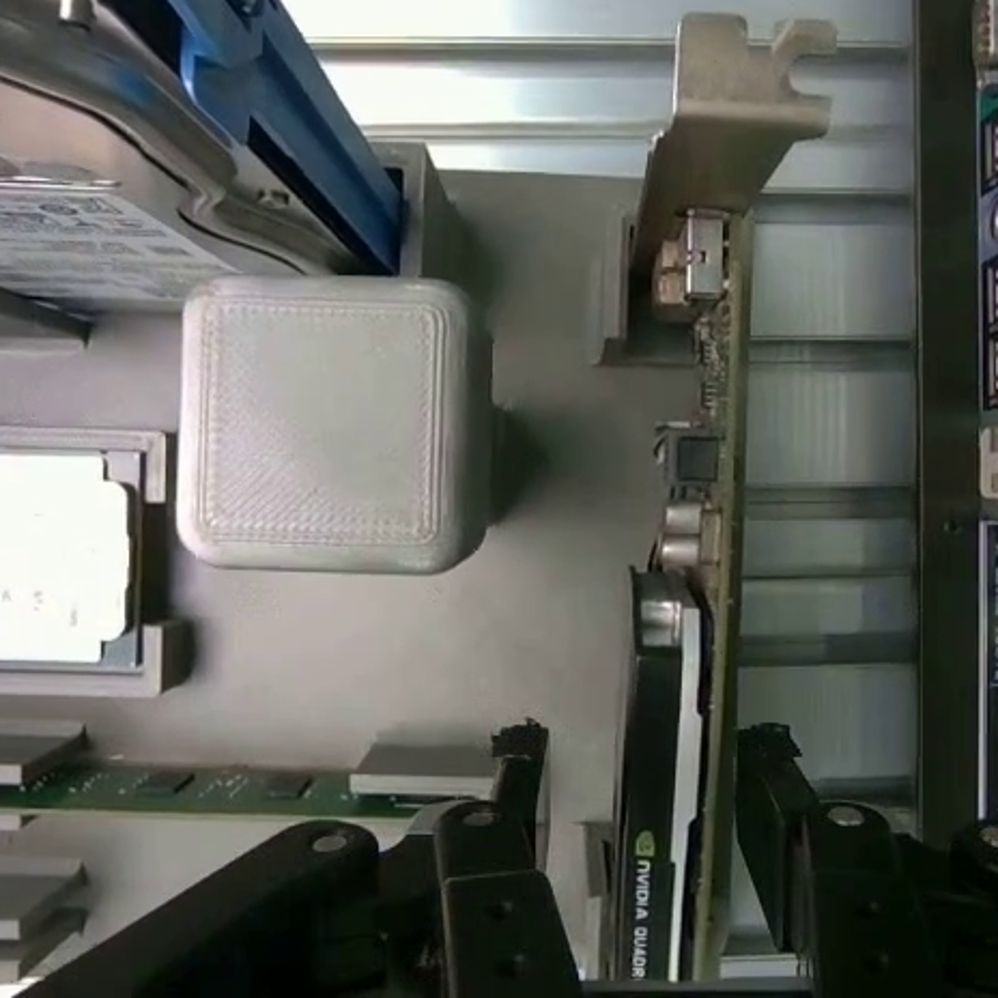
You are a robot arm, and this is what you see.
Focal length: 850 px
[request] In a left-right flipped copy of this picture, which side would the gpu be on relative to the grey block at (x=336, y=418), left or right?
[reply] Left
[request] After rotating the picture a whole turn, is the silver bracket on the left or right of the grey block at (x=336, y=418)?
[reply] Right
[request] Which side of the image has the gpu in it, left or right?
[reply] Right
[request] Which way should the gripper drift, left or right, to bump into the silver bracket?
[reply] Right
